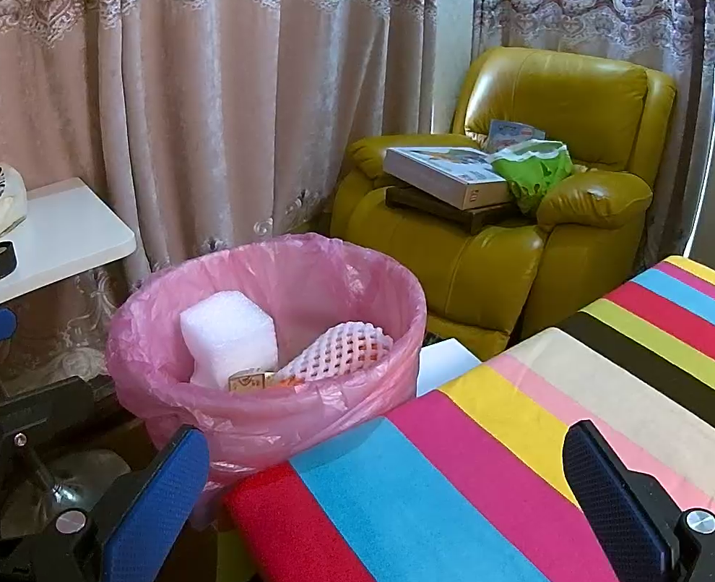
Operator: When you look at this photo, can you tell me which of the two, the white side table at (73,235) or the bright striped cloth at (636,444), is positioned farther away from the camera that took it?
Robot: white side table
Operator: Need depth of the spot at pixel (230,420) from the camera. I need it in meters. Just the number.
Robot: 0.233
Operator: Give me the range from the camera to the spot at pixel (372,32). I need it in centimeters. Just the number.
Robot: 138.9
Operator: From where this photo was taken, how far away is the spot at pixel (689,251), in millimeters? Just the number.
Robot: 1324
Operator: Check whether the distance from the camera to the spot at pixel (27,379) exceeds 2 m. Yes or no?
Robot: No.
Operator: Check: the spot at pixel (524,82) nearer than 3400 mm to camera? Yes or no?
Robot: Yes.
